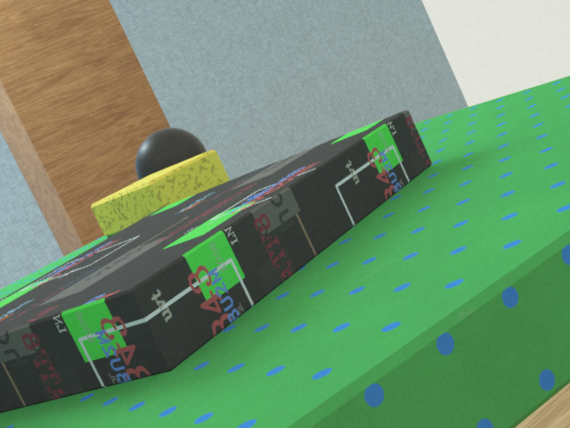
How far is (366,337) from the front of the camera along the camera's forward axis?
0.22 m

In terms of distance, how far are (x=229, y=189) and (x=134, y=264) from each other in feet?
0.37

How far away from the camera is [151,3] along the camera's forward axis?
12.628 feet

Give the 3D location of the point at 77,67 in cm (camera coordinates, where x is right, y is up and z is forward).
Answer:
(-40.4, 28.6, 192.5)

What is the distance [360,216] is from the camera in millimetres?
363

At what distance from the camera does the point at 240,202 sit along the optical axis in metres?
0.35

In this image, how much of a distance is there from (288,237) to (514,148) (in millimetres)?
97

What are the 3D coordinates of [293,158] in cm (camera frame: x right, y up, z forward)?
(0.4, 2.4, 43.3)

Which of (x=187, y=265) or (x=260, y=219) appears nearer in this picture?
(x=187, y=265)

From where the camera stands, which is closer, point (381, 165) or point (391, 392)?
point (391, 392)

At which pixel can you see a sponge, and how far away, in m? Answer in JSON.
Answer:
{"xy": [158, 192], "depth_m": 0.671}

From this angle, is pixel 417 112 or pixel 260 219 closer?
pixel 260 219

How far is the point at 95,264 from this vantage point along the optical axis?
0.38m

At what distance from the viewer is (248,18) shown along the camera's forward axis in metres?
4.23

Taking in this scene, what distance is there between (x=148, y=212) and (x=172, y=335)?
1.359 ft

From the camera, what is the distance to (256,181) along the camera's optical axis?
408mm

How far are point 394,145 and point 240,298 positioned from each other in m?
0.12

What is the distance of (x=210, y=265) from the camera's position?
0.30 meters
